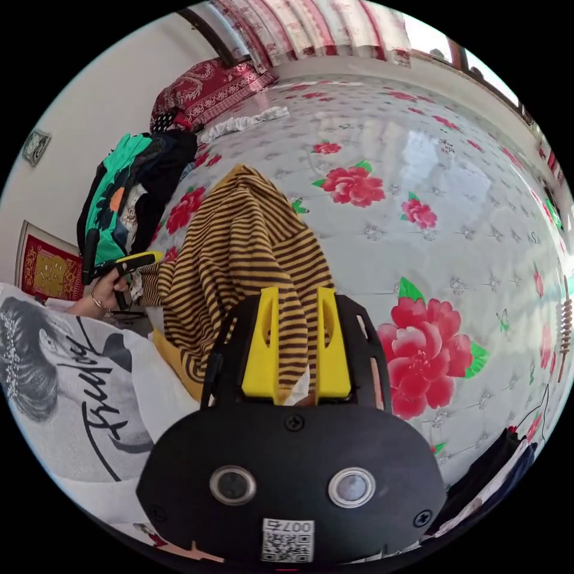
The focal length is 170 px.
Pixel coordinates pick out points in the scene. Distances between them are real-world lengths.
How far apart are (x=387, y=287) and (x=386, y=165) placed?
31.7 cm

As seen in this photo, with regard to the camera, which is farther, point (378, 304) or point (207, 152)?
point (207, 152)

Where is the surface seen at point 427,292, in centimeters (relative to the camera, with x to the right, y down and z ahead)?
(22.8, -0.2, 21.8)

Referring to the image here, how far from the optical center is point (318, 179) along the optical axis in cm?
33.2

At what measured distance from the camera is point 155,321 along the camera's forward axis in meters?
0.38

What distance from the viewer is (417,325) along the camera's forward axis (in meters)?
0.21

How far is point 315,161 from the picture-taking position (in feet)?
1.15

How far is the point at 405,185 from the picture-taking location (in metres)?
0.27

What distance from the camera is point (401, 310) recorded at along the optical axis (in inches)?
8.92

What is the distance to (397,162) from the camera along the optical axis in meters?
0.29

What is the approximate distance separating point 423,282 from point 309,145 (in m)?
0.47

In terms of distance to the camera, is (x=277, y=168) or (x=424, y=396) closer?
(x=424, y=396)

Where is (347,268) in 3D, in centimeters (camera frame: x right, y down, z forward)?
(9.8, -4.2, 26.7)

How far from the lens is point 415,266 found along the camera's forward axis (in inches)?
9.20

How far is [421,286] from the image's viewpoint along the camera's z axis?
22.4 cm

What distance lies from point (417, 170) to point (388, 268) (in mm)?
299

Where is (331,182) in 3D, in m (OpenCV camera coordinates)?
(0.096, -0.251, 0.320)

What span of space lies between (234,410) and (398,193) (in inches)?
16.47

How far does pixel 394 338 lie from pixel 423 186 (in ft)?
1.12

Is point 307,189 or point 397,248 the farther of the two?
point 307,189

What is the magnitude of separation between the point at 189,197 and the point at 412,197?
0.67m

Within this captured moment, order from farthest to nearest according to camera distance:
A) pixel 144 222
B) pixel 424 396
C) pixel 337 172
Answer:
1. pixel 144 222
2. pixel 337 172
3. pixel 424 396

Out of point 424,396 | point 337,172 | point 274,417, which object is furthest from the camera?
point 337,172
